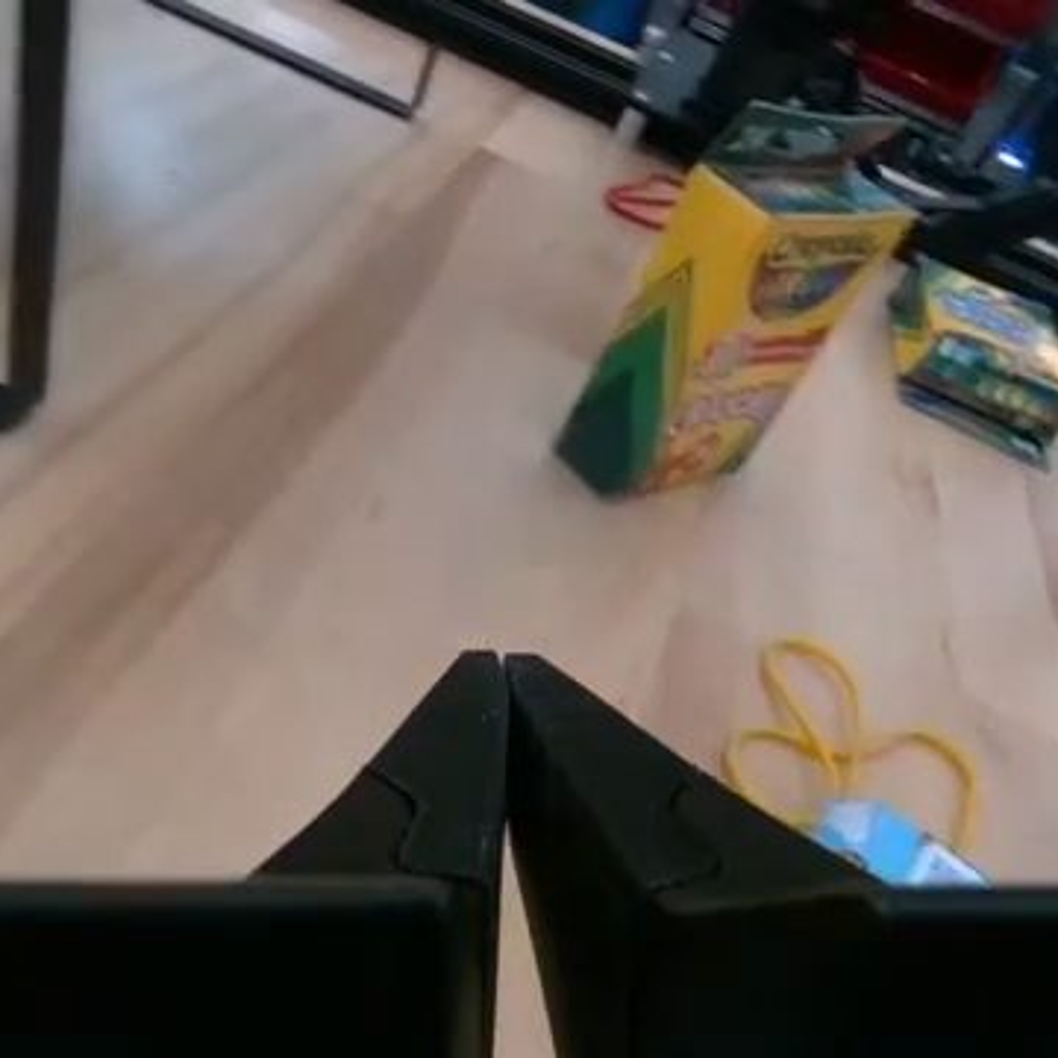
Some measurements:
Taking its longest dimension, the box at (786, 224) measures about 4.9 inches.
